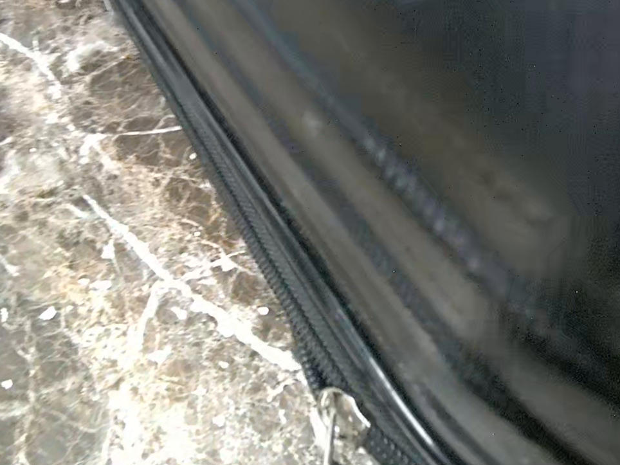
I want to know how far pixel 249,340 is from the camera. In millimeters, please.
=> about 220 mm
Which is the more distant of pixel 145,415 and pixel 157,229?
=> pixel 157,229
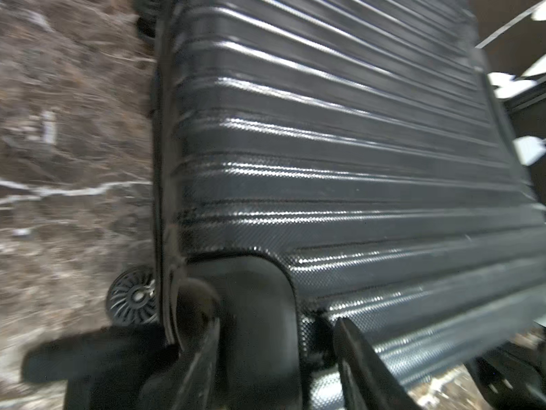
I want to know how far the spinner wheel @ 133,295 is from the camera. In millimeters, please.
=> about 246 mm
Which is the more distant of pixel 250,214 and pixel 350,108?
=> pixel 350,108
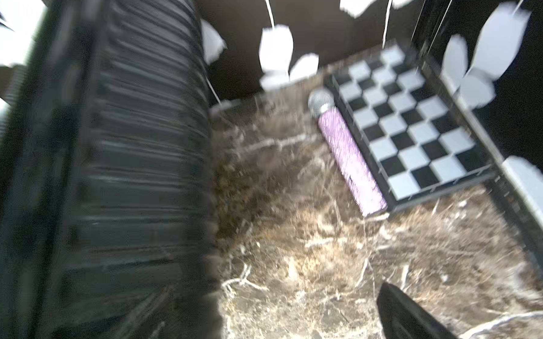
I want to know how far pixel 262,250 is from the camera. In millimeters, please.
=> about 355 mm
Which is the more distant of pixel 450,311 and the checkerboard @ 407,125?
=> the checkerboard @ 407,125
